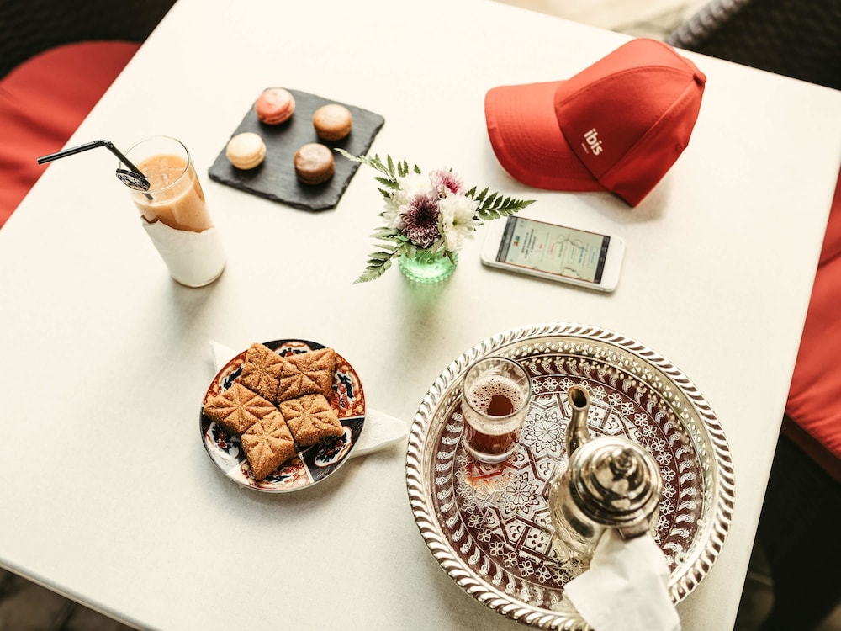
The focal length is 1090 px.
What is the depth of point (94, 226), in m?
1.16
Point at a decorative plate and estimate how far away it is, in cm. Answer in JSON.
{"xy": [306, 456], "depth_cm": 100.6}
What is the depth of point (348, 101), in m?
1.24
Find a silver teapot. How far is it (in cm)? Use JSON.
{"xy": [599, 487], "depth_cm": 85.0}
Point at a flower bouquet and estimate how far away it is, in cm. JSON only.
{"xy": [427, 214], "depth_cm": 101.7}
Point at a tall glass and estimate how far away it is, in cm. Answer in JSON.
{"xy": [177, 210], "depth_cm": 102.6}
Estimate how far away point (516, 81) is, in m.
1.25
